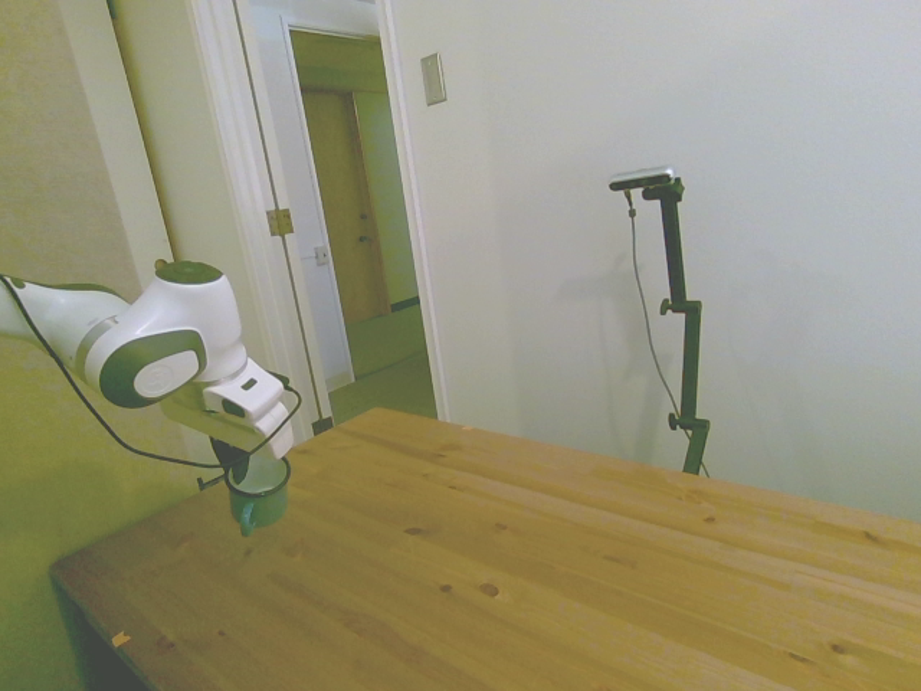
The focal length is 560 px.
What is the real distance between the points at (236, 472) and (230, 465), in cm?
1.3
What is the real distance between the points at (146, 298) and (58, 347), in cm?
10.7
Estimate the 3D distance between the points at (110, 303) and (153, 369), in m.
0.11
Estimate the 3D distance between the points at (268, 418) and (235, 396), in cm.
4.9
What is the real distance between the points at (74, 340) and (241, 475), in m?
0.31
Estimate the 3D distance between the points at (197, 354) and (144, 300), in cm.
7.8
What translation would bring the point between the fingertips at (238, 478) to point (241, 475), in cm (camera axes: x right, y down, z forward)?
0.9, -0.7, -1.2
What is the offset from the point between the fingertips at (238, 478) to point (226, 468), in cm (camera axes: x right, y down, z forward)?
-0.7, -2.0, -2.3
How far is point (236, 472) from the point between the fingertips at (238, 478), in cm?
3.3
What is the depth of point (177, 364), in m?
0.61
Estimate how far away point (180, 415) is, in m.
0.77
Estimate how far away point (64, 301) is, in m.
0.61
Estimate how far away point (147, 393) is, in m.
0.59
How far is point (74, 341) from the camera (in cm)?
59.0
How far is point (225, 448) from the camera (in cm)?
78.3
